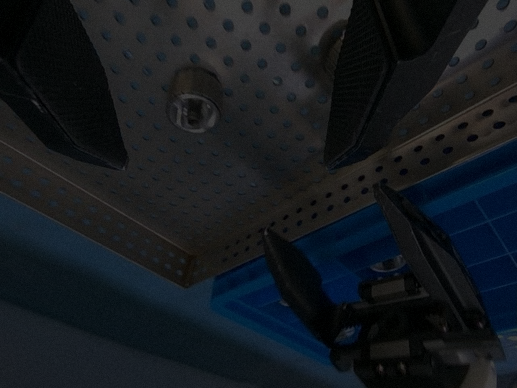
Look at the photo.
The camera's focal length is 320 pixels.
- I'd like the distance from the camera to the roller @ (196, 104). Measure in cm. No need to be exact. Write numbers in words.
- Twenty centimetres.
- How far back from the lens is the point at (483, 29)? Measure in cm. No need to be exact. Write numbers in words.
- Eighteen centimetres.
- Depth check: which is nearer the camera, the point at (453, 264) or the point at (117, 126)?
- The point at (117, 126).
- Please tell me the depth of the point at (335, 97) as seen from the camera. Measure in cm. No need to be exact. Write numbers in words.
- Nine centimetres.
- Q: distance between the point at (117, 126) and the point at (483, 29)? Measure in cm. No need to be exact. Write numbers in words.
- Twenty centimetres.
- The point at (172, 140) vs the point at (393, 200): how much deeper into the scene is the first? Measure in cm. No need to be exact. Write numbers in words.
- Twelve centimetres.
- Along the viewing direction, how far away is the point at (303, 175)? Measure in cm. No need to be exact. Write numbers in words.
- Twenty-six centimetres.
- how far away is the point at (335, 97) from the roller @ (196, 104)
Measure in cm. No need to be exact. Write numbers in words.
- Thirteen centimetres.
